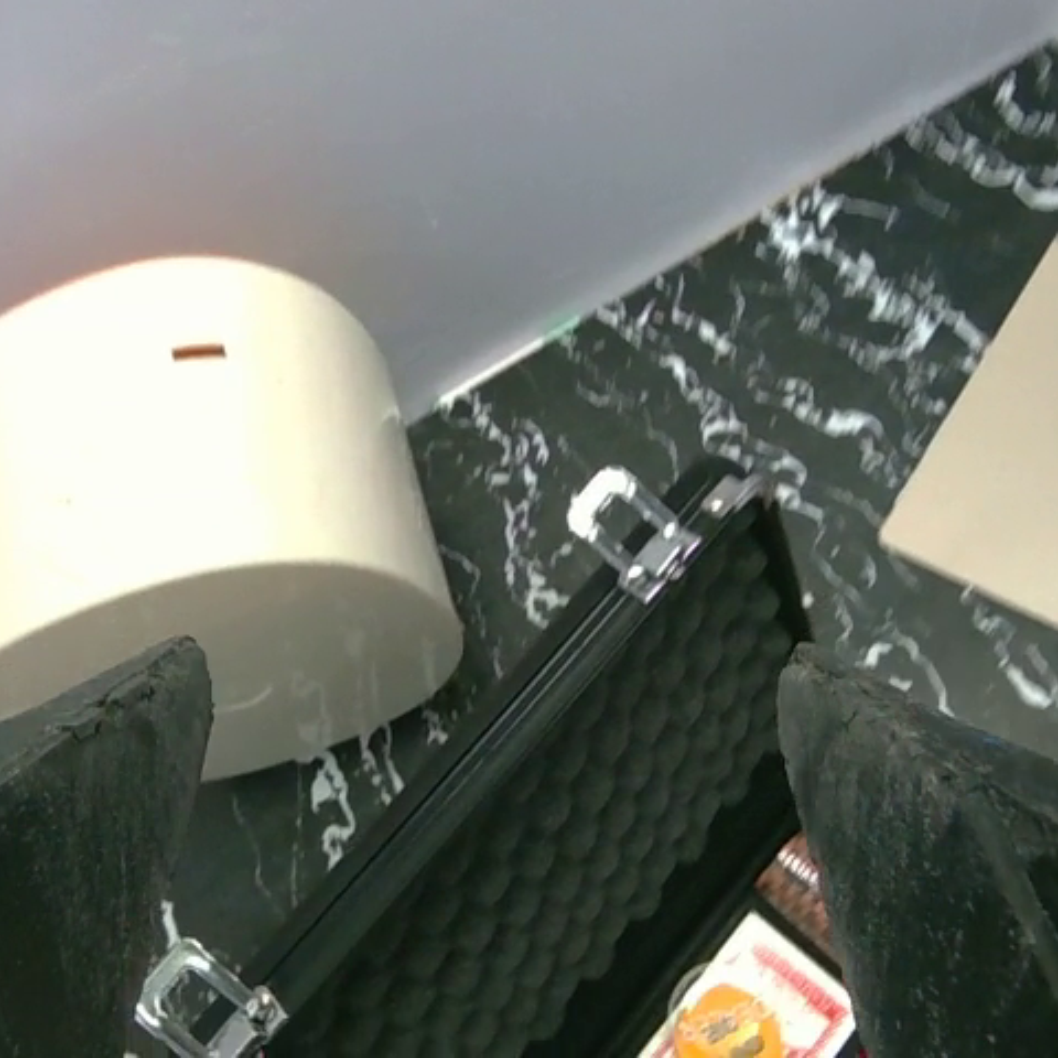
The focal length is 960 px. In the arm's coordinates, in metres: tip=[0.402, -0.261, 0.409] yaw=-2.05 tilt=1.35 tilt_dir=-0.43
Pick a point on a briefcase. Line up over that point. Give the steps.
Briefcase: pixel (501, 935)
Where the gripper would land: (652, 898)
Gap right in the picture ≈ -0.054 m
Gap up in the picture ≈ -0.022 m
Picture right, in the arm's axes = (cos(yaw), sin(yaw)) = (cos(-2.05), sin(-2.05)) = (-0.461, -0.887)
Picture up, in the arm's axes = (-sin(yaw), cos(yaw)) = (0.887, -0.461)
Move = gap right * picture right + gap up * picture up = -0.054 * (-0.461, -0.887) + (-0.022) * (0.887, -0.461) = (0.005, 0.058) m
New position = tip + move = (0.402, -0.261) + (0.005, 0.058) = (0.407, -0.203) m
Distance to move = sqrt(0.005^2 + 0.058^2) = 0.058 m
Lined up already (within 0.02 m)? 0.058 >= 0.02, so no
